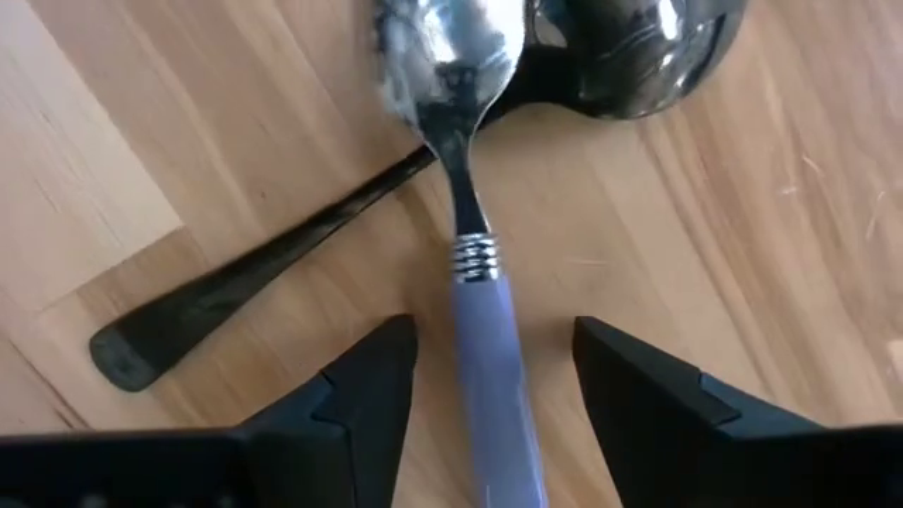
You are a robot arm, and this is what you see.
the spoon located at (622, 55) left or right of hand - right
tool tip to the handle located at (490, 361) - 12 millimeters
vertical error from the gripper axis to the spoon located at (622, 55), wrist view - 61 millimeters up
